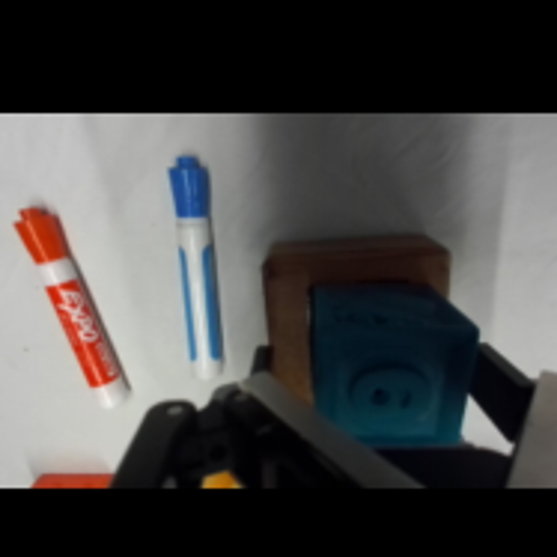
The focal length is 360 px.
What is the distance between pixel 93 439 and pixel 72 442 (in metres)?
0.02

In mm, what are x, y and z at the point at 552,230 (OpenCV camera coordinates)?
(150, -26, 191)

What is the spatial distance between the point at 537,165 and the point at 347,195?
0.323 ft

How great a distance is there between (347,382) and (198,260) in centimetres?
11.0

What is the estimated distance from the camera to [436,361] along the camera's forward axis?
11.9cm

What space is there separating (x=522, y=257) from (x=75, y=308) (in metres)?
0.25

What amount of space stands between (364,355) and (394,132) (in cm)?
12.3

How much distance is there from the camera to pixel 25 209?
0.20 m

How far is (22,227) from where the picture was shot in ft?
0.66

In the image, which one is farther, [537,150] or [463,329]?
[537,150]

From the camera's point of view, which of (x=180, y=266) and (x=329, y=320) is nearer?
(x=329, y=320)

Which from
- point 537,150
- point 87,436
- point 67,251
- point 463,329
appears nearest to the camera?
point 463,329

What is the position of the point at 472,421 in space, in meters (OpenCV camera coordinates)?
(0.128, 0.095, 0.225)

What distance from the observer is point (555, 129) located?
0.18 metres

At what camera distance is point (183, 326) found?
22.4 cm

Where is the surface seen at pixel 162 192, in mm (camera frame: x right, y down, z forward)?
(-62, -46, 203)

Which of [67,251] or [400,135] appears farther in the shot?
[67,251]

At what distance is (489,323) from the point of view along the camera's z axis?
0.21 m

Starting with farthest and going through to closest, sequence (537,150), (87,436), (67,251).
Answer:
1. (87,436)
2. (67,251)
3. (537,150)

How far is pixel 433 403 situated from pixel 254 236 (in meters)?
0.13

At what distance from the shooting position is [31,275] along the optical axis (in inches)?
8.79

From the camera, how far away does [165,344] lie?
22.9 cm

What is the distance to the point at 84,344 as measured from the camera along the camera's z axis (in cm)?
21.6
